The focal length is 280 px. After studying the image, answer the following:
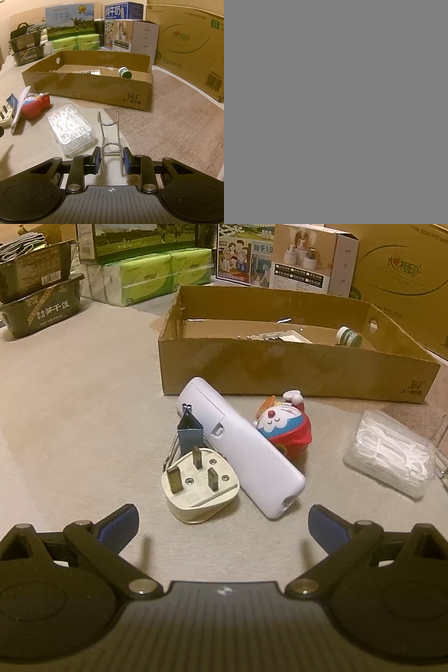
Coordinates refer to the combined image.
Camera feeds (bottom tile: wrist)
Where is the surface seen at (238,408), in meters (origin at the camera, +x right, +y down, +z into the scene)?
(0.014, -0.039, 0.271)

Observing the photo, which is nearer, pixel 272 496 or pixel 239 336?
pixel 272 496

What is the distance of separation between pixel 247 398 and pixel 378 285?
45.1 centimetres

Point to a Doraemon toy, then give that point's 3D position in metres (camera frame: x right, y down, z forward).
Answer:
(285, 427), at (0.046, -0.015, 0.200)

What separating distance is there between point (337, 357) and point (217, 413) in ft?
0.45

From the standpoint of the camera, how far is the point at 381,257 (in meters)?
0.40

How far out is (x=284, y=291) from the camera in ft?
1.27

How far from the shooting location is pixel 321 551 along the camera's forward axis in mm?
174

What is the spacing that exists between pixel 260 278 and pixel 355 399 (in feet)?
1.50

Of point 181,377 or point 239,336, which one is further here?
point 239,336

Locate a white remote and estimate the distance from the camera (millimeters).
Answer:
(239, 446), 207 millimeters

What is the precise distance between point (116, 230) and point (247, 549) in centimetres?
61.5

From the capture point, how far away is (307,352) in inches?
9.70

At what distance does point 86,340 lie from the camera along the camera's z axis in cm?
38.2

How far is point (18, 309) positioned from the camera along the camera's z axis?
0.37 metres

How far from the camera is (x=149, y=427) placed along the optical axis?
25.0cm

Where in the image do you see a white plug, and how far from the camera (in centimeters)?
[199,491], 18.3 centimeters

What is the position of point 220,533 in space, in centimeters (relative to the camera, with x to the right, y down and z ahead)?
(-0.2, 5.8, 18.3)

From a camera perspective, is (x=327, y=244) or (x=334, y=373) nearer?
(x=334, y=373)

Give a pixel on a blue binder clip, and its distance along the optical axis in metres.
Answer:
[189, 432], 0.198 metres

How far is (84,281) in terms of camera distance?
20.53 inches
